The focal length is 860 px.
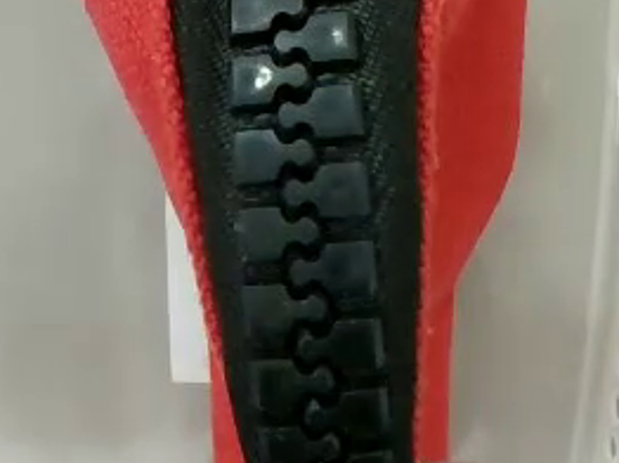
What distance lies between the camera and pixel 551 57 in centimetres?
20.0

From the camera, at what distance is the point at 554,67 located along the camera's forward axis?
201 mm

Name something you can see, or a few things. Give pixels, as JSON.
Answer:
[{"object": "red pouch", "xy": [478, 8]}]

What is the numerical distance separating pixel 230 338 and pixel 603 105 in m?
0.15

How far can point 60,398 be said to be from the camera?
8.60 inches

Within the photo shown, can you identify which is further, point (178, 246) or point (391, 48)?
point (178, 246)

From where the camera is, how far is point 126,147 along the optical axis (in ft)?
0.66

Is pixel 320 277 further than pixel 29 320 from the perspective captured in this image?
No

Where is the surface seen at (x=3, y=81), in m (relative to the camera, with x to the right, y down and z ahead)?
(-0.073, -0.036, 0.194)

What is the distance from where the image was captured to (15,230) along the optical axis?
205 millimetres

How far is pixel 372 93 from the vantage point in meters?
0.08

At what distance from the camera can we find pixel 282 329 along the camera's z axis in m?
0.08

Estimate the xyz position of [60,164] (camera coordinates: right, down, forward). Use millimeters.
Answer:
(-60, -16, 201)

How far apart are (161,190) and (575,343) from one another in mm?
116

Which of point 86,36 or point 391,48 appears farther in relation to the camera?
point 86,36

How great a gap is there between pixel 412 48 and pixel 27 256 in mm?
149

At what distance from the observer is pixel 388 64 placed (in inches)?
3.20
